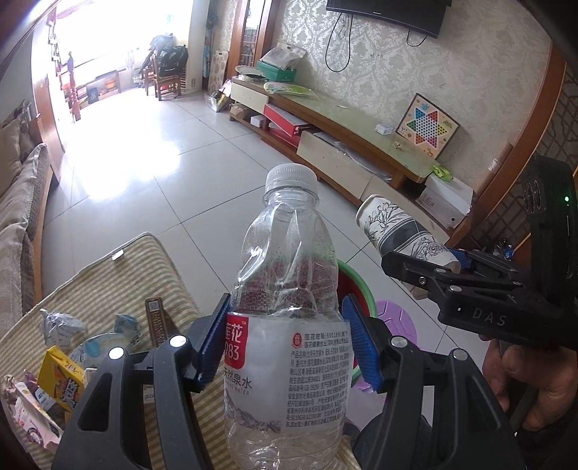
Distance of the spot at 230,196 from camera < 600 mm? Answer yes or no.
no
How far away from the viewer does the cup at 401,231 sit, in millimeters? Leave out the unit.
149
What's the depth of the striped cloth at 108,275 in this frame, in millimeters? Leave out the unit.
272
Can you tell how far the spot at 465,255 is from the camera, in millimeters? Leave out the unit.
156
